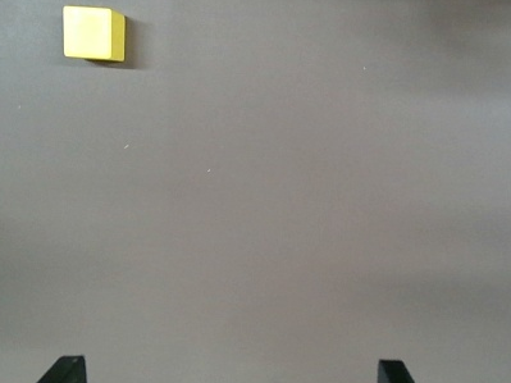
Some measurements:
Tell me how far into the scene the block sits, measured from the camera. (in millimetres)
around 503 mm
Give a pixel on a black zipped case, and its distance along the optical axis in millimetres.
black zipped case not visible
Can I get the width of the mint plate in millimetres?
not in view
